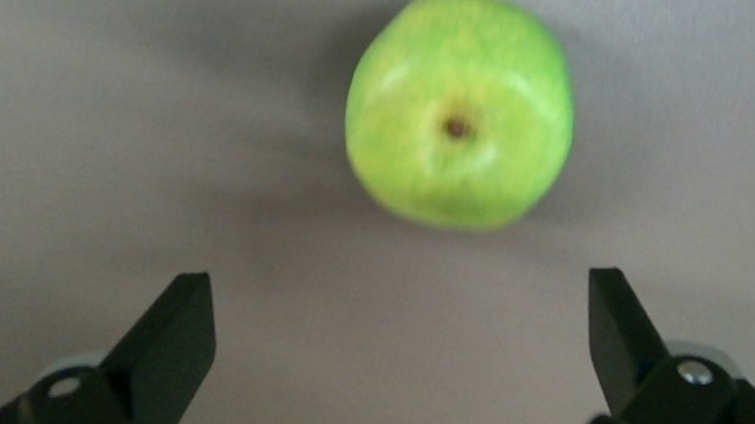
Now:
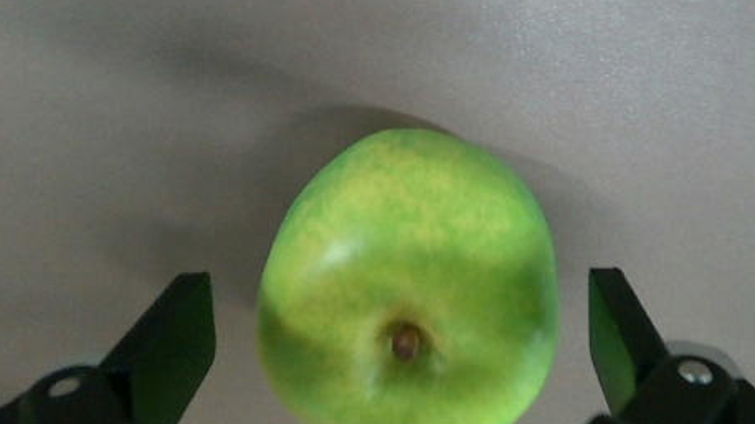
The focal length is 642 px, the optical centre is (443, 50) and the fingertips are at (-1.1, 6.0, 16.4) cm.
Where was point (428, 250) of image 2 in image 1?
[466, 52]
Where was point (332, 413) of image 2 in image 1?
[408, 184]
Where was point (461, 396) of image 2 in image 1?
[501, 161]
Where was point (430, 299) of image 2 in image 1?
[471, 86]
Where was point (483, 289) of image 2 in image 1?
[510, 75]
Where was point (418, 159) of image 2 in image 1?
out of view
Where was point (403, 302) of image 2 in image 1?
[452, 91]
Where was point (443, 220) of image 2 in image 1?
[475, 31]
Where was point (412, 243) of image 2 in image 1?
[453, 48]
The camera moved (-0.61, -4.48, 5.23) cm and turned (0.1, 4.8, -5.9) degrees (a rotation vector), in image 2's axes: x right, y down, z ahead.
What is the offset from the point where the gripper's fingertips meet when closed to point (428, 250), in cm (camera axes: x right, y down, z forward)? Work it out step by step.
Same point in image 1: (466, 52)
Lens distortion: small
Without the rotation = (466, 52) rotated by (-0.1, -4.8, 5.9) degrees = (412, 53)
Shift in y = 53 - 250 = -197 px
Pixels from centre = 53 - 50 = 3 px
Depth = (focal length * move down - pixels from centre * move ahead) / shift = (642 * (-4.48) - 3 * 5.23) / (-197) = (-2876.16 - 15.69) / (-197) = -2891.85 / (-197) = 14.7 cm
Right of the camera = (x - centre x) * depth / focal length = (428 - 443) * 14.7 / 642 = -0.3 cm
Down from the camera = (y - centre y) * depth / focal length = (250 - 50) * 14.7 / 642 = 4.6 cm
From the fingertips = (right, down, depth) - fingertips = (-0.3, 4.6, 14.7) - (-1.1, 6.0, 16.4) = (0.8, -1.4, -1.7) cm
Between the fingers? maybe
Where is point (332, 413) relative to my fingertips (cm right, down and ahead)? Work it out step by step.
Same point in image 1: (408, 184)
Lens distortion: small
Without the rotation = (408, 184) rotated by (-0.1, -4.8, 5.9) degrees = (340, 179)
Shift in y = 179 - 413 = -234 px
Pixels from centre = 179 - 50 = 129 px
Depth = (focal length * move down - pixels from centre * move ahead) / shift = (642 * (-4.48) - 129 * 5.23) / (-234) = (-2876.16 - 674.67) / (-234) = -3550.83 / (-234) = 15.2 cm
Right of the camera = (x - centre x) * depth / focal length = (332 - 443) * 15.2 / 642 = -2.6 cm
Down from the camera = (y - centre y) * depth / focal length = (413 - 50) * 15.2 / 642 = 8.6 cm
From the fingertips = (right, down, depth) - fingertips = (-2.6, 8.6, 15.2) - (-1.1, 6.0, 16.4) = (-1.5, 2.6, -1.2) cm
Between the fingers? no
